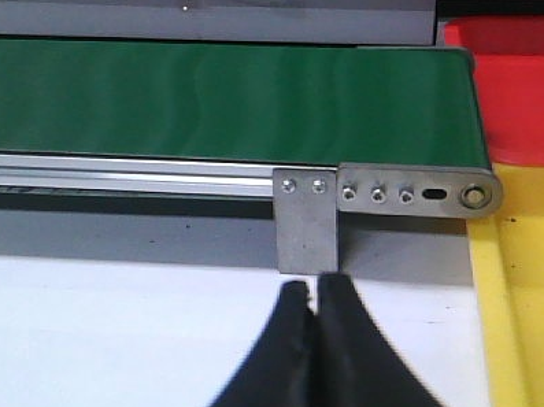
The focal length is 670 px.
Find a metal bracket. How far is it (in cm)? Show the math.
Pixel: (306, 215)
Edge pixels: (276, 221), (336, 220)
Size in the image = √((336 - 276)² + (221 - 220)²) = 60 px
Actual size ≈ 3.2 cm
Distance = focal length × actual size / size in the image = 670 × 3.2 / 60 = 35.7 cm
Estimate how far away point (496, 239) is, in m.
0.344
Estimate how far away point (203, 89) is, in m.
0.416
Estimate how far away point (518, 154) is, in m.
0.412
